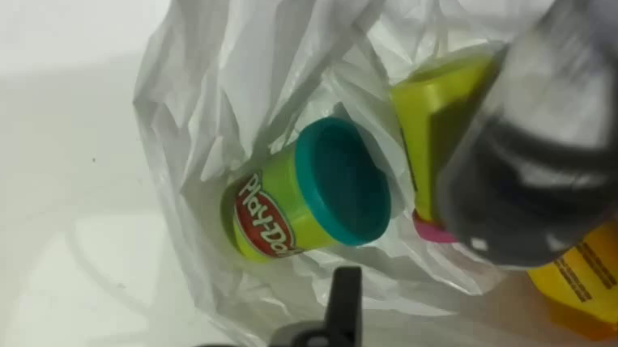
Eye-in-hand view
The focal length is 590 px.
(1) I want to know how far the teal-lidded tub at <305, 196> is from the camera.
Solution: Approx. 20.7 cm
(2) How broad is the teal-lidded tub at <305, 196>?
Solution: Approx. 4.0 cm
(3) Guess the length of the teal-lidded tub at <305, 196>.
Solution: Approx. 6.4 cm
